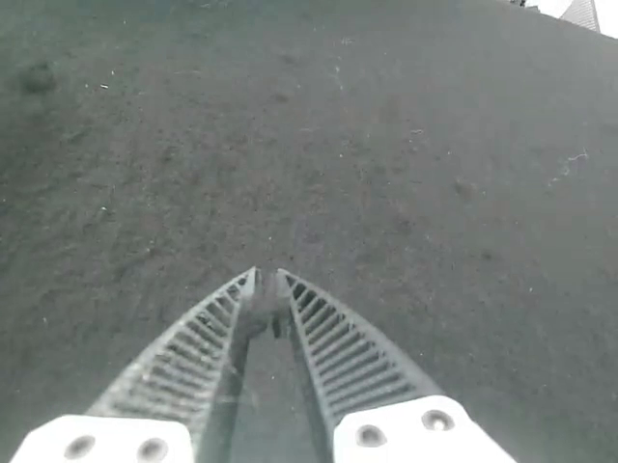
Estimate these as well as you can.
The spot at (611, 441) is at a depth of 191 mm.
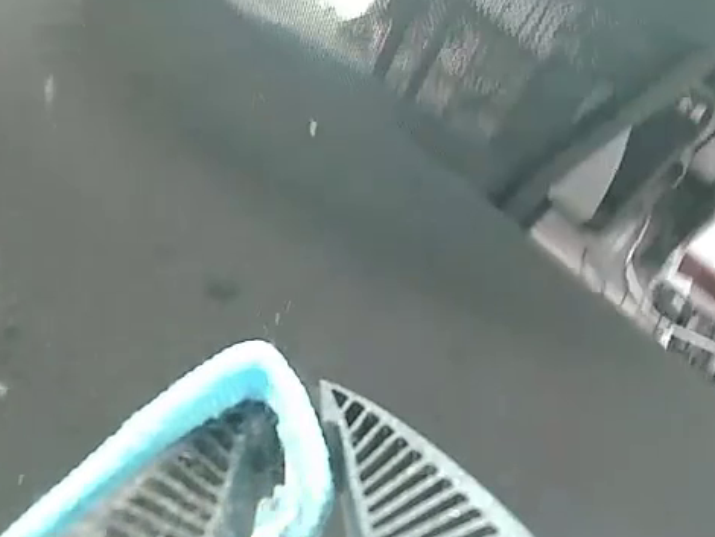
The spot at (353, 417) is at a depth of 126 mm.
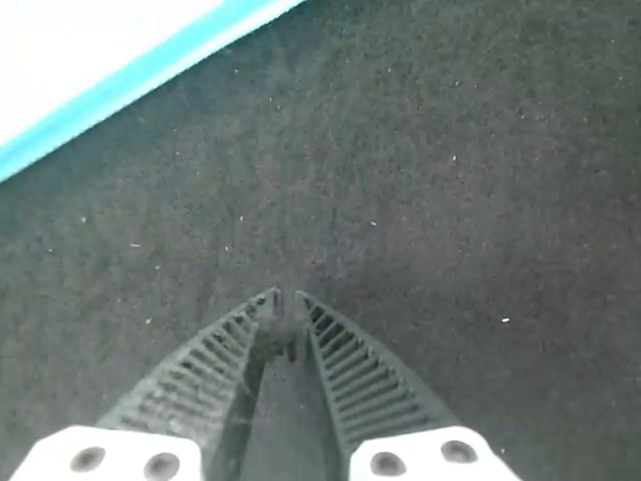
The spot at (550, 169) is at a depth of 148 mm.
